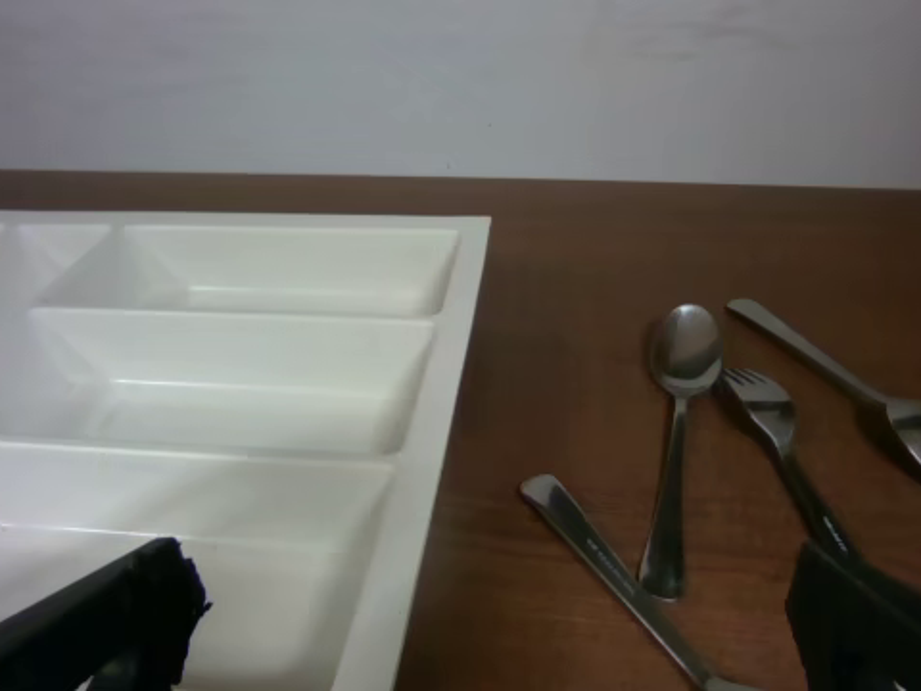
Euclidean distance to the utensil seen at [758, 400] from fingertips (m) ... 0.31
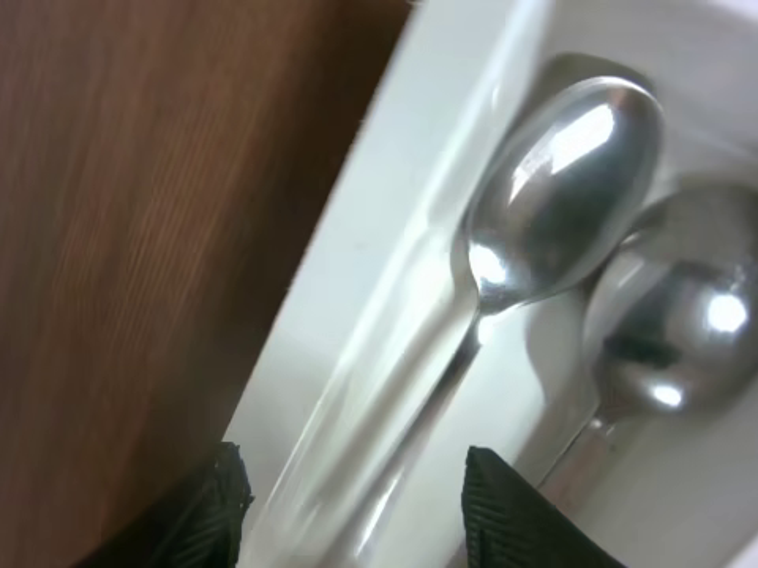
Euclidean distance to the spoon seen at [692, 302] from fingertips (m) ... 0.09
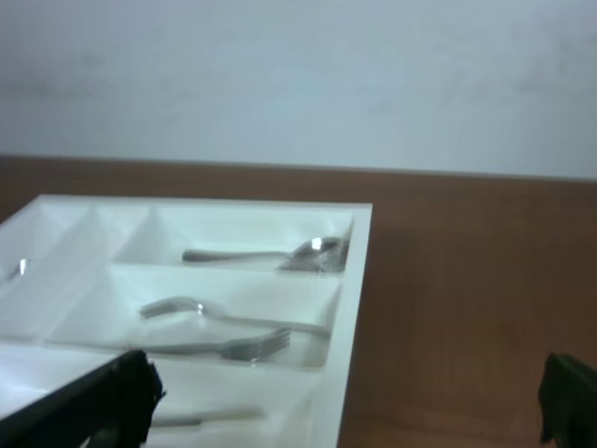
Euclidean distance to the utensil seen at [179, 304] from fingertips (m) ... 0.37
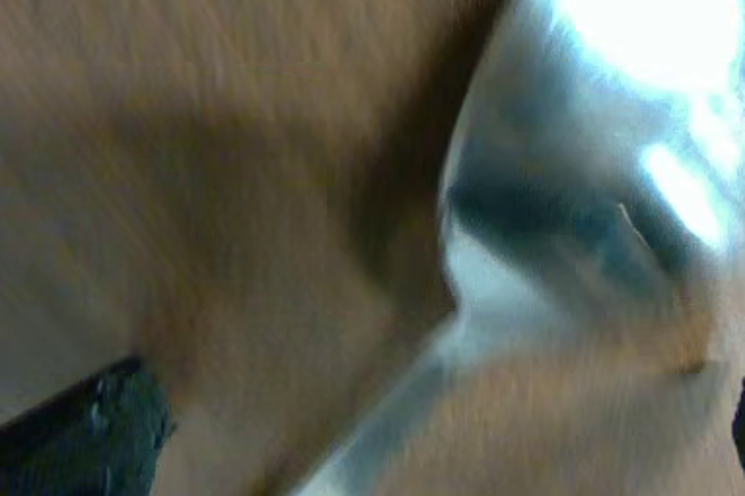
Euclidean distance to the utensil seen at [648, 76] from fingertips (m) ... 0.05
